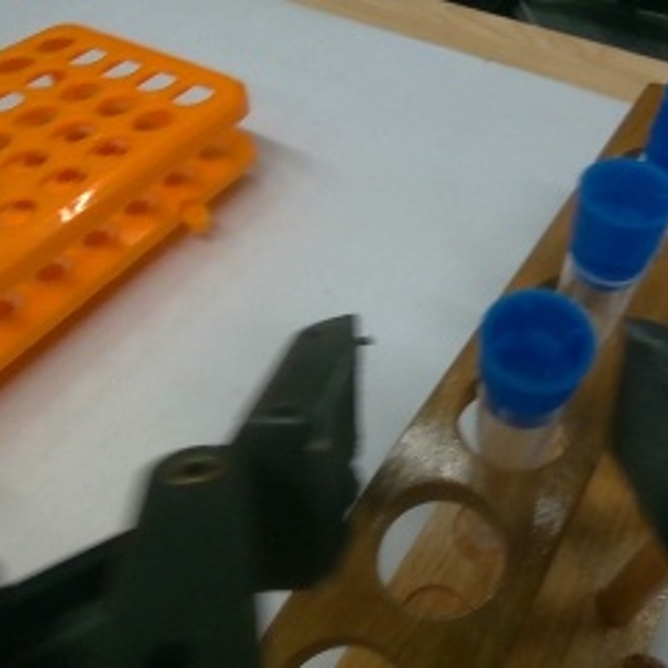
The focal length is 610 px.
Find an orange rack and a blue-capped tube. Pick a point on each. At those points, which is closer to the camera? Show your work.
Orange rack: at (32, 168), depth: about 23.6 cm
Blue-capped tube: at (627, 196), depth: about 10.0 cm
Comparison: 10.0 < 23.6
Closer to the camera: blue-capped tube
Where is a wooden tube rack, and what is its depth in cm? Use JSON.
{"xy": [482, 605], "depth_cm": 9.7}
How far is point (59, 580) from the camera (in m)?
0.061
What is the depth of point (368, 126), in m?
0.326
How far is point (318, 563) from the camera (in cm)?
7.9
